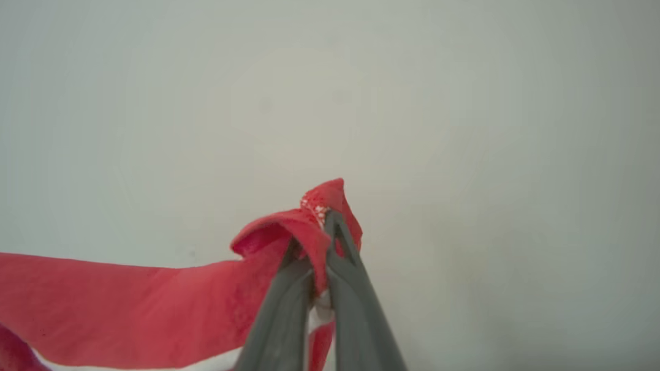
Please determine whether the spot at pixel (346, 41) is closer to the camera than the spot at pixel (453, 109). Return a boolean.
false
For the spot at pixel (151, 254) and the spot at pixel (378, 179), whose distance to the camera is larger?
spot at pixel (151, 254)
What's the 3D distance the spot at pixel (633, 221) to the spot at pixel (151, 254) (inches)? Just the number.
25.1
